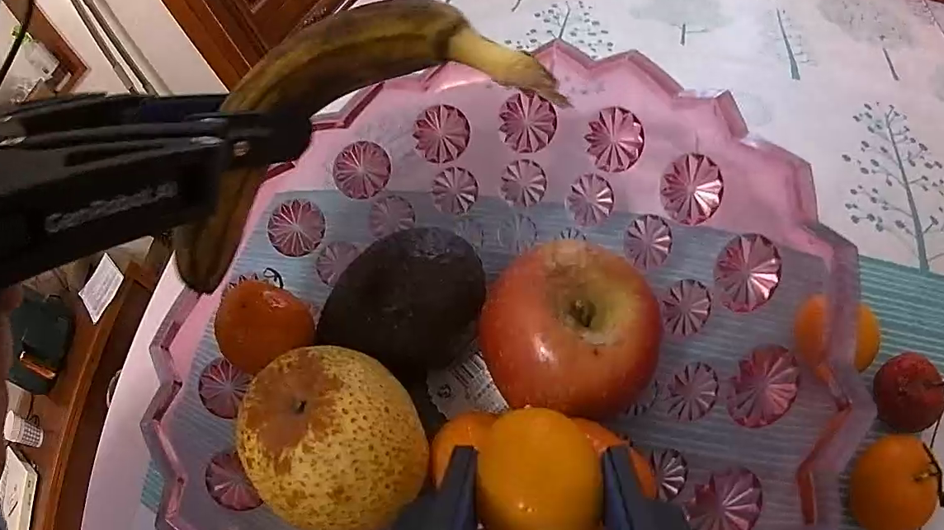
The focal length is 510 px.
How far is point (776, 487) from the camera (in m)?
0.13
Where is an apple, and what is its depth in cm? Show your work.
Pixel: (571, 331)
Edges: (482, 314), (660, 341)
Size in the image = √((660 − 482)² + (341 − 314)²) = 180 px
Real size ≈ 6.0 cm
Distance from the camera = focal length × real size ÷ size in the image = 510 × 6.0 ÷ 180 = 17.0 cm
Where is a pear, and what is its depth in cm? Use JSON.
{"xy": [332, 438], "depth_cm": 14.0}
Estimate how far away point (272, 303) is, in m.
0.18
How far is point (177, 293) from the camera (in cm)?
29.1
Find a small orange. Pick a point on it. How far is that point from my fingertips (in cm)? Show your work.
Where the fingertips would meet: pixel (543, 468), depth ≈ 12.9 cm
Small orange: pixel (538, 496), depth ≈ 10.4 cm
Forward = object depth − fingertip depth = 10.4 − 12.9 = -2.5 cm
Right of the fingertips ≈ -0.1 cm
Down from the fingertips ≈ -0.1 cm
Distance = √(forward² + right² + down²) = √((-2.5)² + (-0.1)² + (-0.1)²) = 2.5 cm
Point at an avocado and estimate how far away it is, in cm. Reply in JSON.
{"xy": [406, 298], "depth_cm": 18.5}
